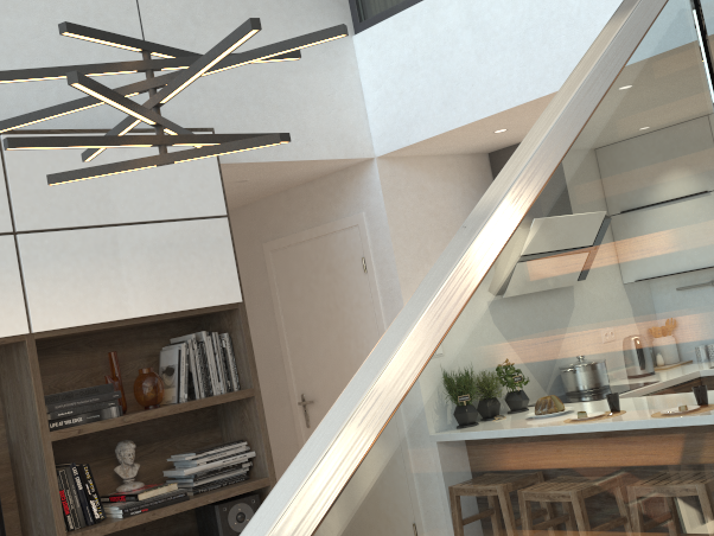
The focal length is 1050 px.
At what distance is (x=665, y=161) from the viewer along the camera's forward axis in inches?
35.1

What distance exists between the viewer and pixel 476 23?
17.1ft

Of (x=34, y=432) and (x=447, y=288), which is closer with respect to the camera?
(x=447, y=288)

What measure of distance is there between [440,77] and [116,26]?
5.43 feet

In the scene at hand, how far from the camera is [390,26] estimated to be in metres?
5.65

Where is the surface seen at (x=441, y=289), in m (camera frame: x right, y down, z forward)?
(0.05, 0.01, 0.67)

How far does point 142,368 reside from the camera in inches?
183

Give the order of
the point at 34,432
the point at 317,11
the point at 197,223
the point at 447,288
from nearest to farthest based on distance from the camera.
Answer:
1. the point at 447,288
2. the point at 34,432
3. the point at 197,223
4. the point at 317,11

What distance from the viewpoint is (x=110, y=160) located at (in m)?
4.33

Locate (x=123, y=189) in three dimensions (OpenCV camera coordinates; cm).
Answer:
(-97, -33, 435)

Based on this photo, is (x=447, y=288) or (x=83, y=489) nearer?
(x=447, y=288)

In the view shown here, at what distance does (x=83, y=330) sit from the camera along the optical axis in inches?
163

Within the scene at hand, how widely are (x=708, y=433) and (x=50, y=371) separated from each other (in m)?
3.84

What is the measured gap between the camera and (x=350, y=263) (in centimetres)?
607

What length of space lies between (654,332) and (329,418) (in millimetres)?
333

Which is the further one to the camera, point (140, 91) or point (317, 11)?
point (317, 11)

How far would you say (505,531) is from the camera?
69 cm

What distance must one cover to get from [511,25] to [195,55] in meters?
2.54

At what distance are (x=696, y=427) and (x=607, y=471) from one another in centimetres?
13

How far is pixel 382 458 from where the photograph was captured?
63cm

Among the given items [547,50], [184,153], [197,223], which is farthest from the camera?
[547,50]

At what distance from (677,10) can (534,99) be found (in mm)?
4126

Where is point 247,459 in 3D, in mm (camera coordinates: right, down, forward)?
(-482, 840, 4638)
